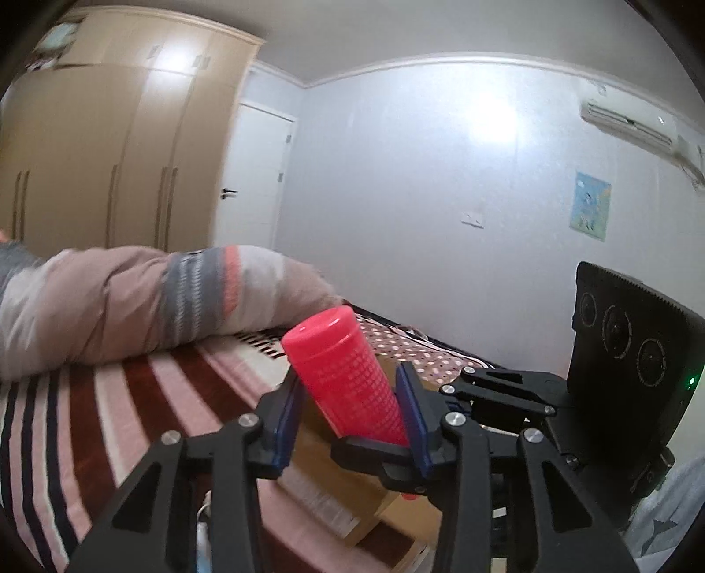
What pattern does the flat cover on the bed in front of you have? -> Stripes
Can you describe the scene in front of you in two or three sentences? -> I'm in a bedroom with a striped bed cover, bulky bedding lying across it, and a tall pale wardrobe behind. My black gripper is around a red cylindrical object, with a cardboard box just beyond it. There is a white door at the back and an air conditioner high on the right-hand wall.
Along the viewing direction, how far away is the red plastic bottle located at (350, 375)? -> Its depth is about 0.3 ft.
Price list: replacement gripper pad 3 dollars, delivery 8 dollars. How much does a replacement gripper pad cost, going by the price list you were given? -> 3 dollars
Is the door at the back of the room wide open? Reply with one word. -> No
